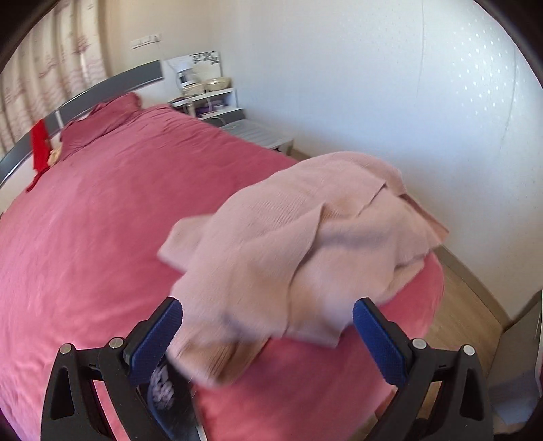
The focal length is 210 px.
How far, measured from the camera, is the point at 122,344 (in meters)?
0.062

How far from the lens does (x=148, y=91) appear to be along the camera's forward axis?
126.5 centimetres

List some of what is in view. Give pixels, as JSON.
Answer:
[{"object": "sweater", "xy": [305, 244]}, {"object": "bed", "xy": [102, 221]}, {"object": "phone", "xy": [173, 400]}]

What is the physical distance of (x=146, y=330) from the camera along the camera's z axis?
0.075 m

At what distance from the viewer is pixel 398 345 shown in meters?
0.065

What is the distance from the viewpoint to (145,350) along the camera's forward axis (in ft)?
0.218

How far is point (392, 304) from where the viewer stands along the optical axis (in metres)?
0.213

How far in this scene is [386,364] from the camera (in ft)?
0.225
